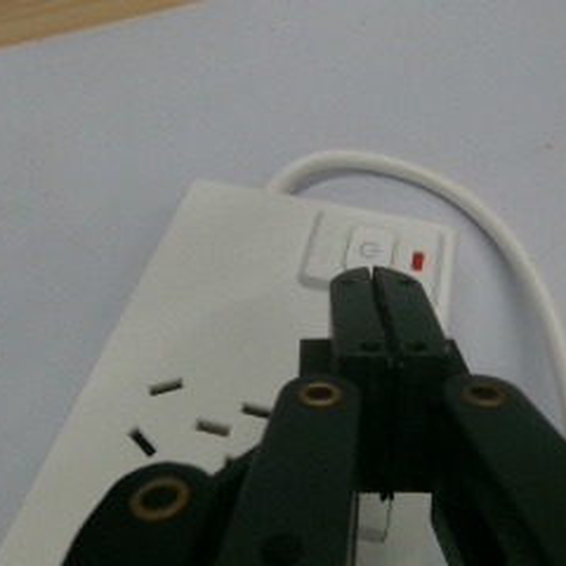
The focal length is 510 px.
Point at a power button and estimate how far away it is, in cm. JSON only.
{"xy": [371, 241], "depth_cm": 14.9}
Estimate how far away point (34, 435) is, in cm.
14.2
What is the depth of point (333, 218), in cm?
15.5
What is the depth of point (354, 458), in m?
0.061
